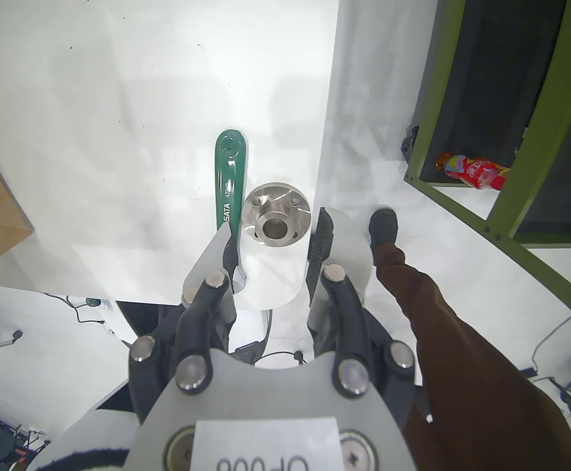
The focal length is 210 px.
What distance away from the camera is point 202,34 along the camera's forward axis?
12.0 cm

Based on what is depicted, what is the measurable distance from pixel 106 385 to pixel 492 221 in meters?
2.425

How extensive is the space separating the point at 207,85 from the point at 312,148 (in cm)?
8.0

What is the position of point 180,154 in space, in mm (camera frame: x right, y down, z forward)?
(-73, -54, 160)

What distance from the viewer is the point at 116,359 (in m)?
1.391

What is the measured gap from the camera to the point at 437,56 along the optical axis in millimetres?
503

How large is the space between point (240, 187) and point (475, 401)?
0.522 m

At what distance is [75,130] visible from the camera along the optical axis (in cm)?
15.3

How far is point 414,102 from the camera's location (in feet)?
2.151

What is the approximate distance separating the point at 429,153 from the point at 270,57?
0.678 metres

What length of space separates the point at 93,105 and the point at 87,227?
115 mm

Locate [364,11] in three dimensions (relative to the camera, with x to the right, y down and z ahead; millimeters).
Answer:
(240, -600, 544)

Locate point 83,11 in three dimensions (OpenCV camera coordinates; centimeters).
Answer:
(-11.9, -13.2, 11.2)

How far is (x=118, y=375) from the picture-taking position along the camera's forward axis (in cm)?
147.4

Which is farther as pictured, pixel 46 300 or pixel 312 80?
pixel 46 300

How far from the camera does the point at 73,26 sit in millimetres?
116

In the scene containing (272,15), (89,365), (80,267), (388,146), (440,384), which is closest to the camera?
(272,15)

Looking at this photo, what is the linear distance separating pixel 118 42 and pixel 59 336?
200.3 cm

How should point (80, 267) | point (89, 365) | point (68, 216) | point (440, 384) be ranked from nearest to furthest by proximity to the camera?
point (68, 216) < point (80, 267) < point (440, 384) < point (89, 365)

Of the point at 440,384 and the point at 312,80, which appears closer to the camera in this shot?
the point at 312,80

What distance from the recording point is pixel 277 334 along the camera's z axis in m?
1.198

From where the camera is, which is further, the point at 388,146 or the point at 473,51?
the point at 388,146

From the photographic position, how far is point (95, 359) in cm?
140.5
